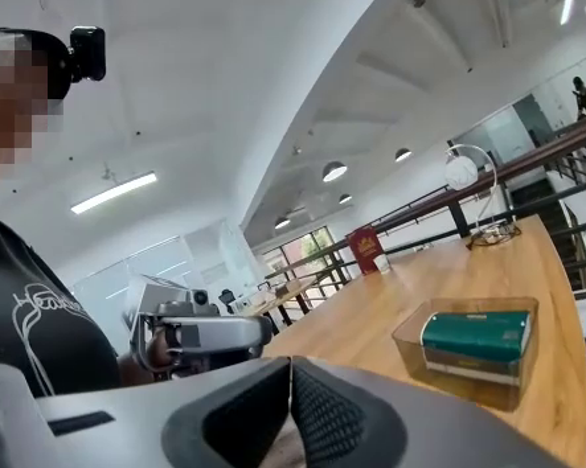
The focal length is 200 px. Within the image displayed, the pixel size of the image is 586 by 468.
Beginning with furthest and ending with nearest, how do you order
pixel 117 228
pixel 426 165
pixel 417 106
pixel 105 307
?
pixel 426 165 → pixel 417 106 → pixel 117 228 → pixel 105 307

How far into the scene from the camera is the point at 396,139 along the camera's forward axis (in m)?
5.83

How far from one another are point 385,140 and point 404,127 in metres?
0.73

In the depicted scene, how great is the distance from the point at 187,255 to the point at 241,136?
7.441 ft

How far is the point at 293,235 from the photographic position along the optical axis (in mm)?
6913

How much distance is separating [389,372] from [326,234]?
7201 millimetres

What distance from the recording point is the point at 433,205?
1.06m

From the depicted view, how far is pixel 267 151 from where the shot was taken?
2335mm

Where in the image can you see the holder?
[474,340]

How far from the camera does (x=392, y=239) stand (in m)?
6.04

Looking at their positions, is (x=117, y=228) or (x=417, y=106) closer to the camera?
(x=117, y=228)

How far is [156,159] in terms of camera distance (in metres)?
3.04

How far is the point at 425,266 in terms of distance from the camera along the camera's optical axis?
799mm

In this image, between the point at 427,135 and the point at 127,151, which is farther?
the point at 427,135

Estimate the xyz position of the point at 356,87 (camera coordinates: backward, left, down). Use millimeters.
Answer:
(-3752, -1345, -3138)

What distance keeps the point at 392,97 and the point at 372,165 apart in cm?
254.7

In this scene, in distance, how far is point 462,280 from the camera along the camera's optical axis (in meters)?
0.51

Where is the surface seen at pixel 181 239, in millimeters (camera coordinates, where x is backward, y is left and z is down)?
(-3448, 2079, 77)
